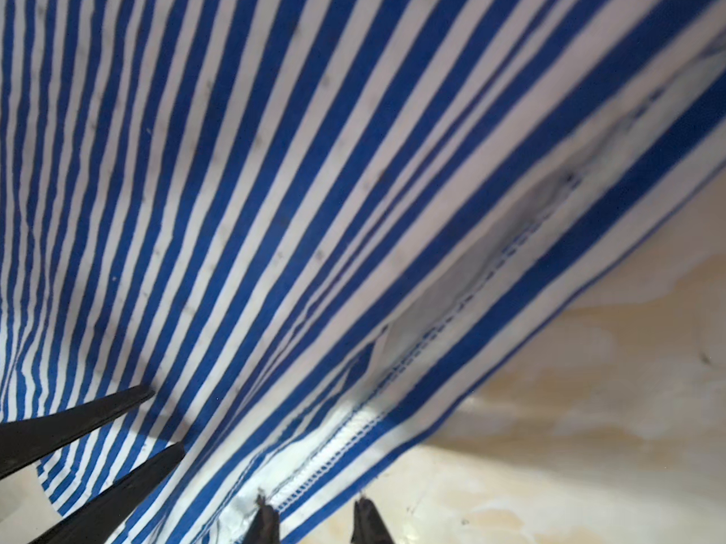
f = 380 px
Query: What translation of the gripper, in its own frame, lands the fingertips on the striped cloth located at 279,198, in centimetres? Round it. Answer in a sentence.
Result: The end effector reaches the striped cloth with its fingertips after moving 1 centimetre to the left, 7 centimetres up and 4 centimetres forward.
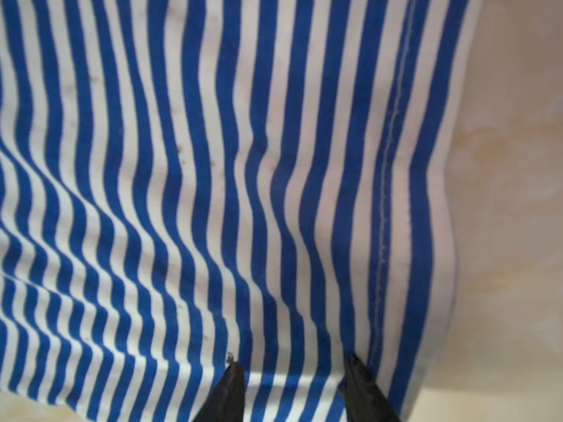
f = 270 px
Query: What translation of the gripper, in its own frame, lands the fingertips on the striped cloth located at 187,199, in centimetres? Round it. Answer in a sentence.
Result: The end effector reaches the striped cloth with its fingertips after moving 4 centimetres to the left, 6 centimetres up and 2 centimetres forward.
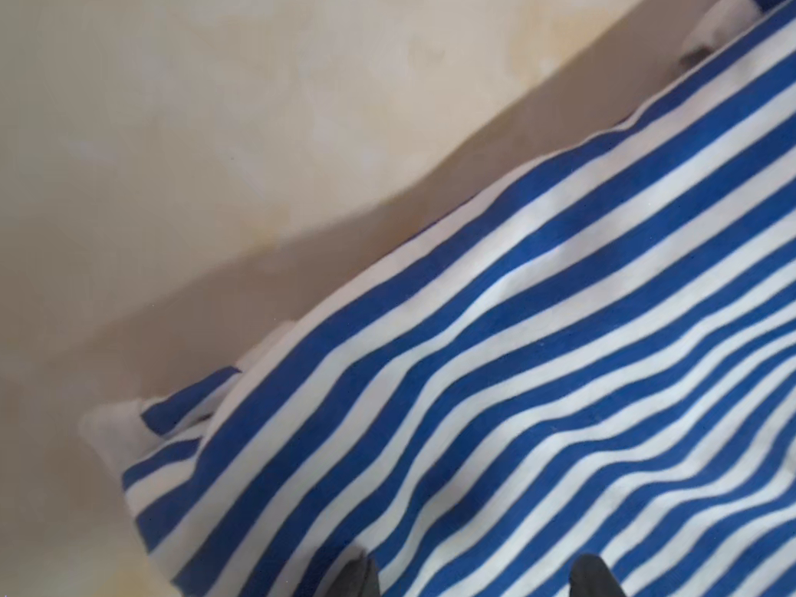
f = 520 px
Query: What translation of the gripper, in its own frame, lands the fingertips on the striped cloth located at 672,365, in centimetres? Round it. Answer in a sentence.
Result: The end effector reaches the striped cloth located at 672,365 with its fingertips after moving 4 centimetres to the right, 3 centimetres up and 3 centimetres forward.
